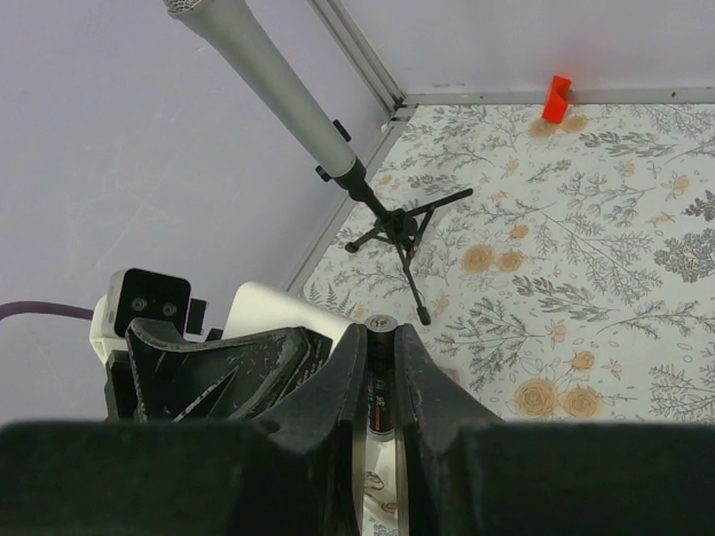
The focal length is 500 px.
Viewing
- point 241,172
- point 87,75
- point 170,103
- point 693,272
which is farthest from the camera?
point 241,172

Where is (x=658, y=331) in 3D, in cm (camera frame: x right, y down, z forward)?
(26.4, 5.6, 41.8)

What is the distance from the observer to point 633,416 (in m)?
0.396

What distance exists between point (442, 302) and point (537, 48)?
13.83 inches

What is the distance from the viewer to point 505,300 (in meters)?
0.522

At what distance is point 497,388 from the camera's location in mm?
475

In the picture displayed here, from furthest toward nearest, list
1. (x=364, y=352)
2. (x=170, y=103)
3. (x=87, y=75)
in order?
(x=170, y=103) → (x=87, y=75) → (x=364, y=352)

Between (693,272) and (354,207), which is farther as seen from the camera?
(354,207)

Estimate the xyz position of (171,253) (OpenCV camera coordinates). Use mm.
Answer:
(-252, -19, 687)

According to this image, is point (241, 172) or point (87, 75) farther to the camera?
point (241, 172)

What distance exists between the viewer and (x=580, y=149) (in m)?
0.572

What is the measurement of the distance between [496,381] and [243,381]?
0.344 m

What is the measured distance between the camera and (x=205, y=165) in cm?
69.0

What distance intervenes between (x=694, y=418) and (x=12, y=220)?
691mm

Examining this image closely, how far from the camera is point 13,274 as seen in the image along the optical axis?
572 millimetres

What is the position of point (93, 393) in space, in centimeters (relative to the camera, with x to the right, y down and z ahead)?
(-34.4, 16.4, 66.0)

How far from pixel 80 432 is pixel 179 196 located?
68.6 cm

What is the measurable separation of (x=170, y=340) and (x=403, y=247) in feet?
1.342

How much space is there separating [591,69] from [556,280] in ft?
0.957

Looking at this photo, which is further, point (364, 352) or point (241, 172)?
point (241, 172)

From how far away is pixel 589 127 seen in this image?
1.908 feet

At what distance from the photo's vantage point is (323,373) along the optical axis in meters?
0.102

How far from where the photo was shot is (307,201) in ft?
2.682
